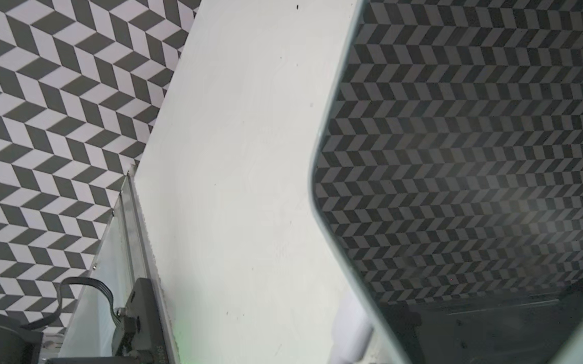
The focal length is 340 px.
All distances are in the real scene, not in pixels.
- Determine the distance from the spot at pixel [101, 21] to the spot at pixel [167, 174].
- 17.4 centimeters.
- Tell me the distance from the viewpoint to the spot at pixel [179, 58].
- 40.9 centimeters.
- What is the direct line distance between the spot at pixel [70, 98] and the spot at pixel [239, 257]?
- 30.3 centimeters.
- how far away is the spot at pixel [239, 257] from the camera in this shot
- 20.5 centimeters.
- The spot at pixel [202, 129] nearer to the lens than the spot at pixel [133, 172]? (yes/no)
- Yes.
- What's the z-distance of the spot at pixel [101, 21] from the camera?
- 35.9 centimeters.
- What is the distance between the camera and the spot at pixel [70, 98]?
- 37.6 centimeters.
